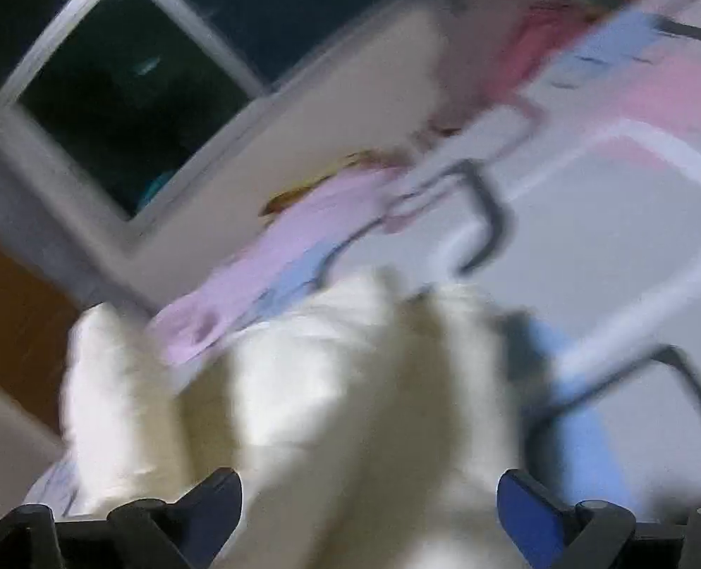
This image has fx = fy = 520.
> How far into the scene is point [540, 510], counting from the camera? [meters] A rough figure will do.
0.09 meters.
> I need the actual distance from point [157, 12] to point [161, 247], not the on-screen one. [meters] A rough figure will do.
It's about 1.01 meters.
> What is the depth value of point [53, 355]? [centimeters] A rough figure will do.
Close to 229 centimeters.
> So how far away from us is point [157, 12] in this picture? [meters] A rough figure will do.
Around 1.79 meters.
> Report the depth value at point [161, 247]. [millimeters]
Its depth is about 2175 millimeters.
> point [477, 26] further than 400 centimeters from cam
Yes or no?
no
